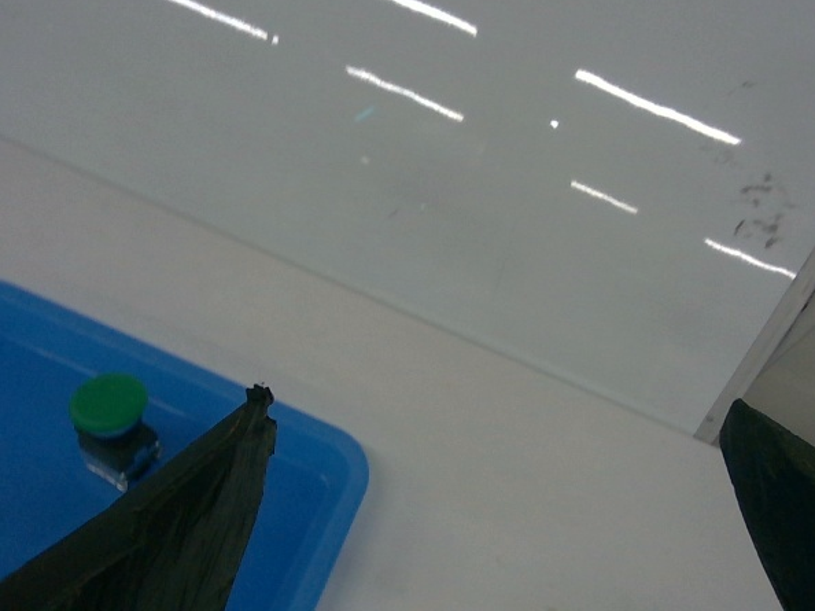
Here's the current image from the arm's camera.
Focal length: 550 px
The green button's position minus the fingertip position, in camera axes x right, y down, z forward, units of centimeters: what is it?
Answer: (-19.4, 3.8, 19.5)
